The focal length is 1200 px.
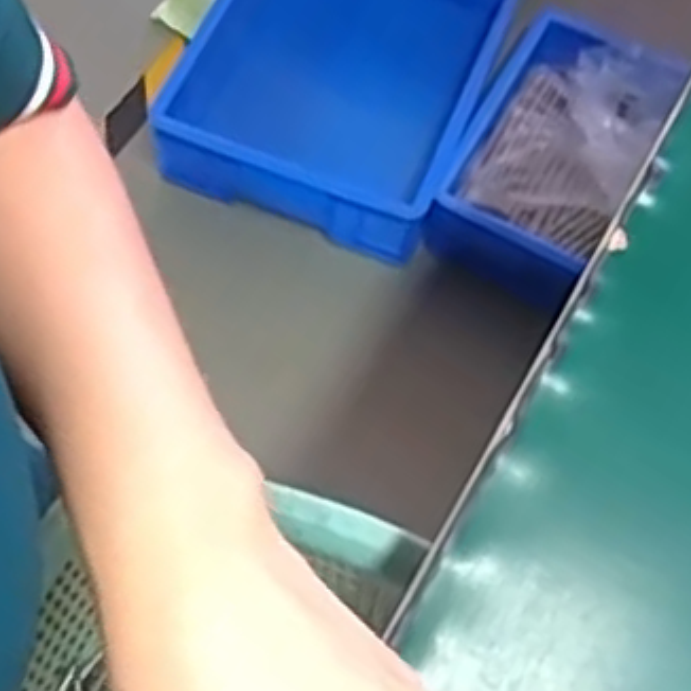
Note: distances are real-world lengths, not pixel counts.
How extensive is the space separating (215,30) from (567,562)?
1181 mm

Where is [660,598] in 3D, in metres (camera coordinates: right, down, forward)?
(0.097, 0.077, 0.379)

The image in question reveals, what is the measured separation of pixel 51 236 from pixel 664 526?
211 mm

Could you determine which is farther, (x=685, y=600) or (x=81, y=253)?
(x=685, y=600)

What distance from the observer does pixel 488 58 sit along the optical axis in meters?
1.281

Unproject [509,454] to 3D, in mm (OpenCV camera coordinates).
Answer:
(53, 34, 390)

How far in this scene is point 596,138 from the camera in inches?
47.14

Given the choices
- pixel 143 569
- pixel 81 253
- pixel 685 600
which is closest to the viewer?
pixel 143 569

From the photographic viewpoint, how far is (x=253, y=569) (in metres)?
0.299

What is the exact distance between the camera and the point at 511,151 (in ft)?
4.010

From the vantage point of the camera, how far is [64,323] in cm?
32.6

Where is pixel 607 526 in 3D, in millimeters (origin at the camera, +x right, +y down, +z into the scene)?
(83, 57, 386)

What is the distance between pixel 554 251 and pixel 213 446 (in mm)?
883

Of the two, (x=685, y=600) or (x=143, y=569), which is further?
(x=685, y=600)

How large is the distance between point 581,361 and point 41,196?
0.609 feet

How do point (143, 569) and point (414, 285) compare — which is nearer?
point (143, 569)

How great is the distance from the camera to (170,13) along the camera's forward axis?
4.376 ft

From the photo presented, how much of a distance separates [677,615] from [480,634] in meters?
0.064

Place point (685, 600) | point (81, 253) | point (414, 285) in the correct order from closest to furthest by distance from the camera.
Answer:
point (81, 253), point (685, 600), point (414, 285)

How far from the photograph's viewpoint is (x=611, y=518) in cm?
38.8

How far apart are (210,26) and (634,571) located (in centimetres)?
117.7

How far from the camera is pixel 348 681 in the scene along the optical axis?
288 millimetres

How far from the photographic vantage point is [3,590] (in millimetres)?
258
